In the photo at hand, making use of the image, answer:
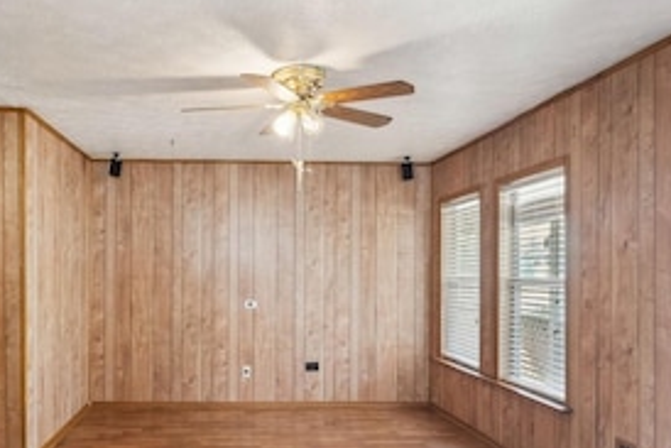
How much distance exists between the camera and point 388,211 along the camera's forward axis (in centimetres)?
611

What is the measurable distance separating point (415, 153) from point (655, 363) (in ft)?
9.95

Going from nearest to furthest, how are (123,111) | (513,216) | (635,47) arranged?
1. (635,47)
2. (123,111)
3. (513,216)

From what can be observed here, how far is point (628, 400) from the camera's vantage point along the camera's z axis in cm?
332

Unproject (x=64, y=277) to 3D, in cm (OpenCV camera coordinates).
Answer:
(-239, 47, 465)

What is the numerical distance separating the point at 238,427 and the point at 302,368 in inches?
41.5

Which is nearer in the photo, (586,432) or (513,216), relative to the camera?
(586,432)

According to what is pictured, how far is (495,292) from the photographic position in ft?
16.0

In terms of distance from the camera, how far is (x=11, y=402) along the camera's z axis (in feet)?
11.6

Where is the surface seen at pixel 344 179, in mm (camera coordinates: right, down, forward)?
(14, -430, 6021)

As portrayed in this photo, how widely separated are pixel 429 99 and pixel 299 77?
121cm

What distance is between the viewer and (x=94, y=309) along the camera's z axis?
17.7 ft

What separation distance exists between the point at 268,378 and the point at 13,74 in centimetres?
376

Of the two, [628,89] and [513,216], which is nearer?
[628,89]

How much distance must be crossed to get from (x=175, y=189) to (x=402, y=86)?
3.42m

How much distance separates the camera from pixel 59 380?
4399 millimetres

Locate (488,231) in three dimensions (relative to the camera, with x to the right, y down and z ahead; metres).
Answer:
(1.19, 0.09, 5.00)

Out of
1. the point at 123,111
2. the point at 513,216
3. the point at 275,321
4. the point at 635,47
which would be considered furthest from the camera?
the point at 275,321

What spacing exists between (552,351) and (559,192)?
1110 millimetres

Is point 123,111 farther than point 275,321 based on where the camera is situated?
No

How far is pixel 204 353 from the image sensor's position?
5597 millimetres

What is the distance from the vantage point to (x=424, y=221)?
20.3ft

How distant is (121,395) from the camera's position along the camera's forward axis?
539 cm
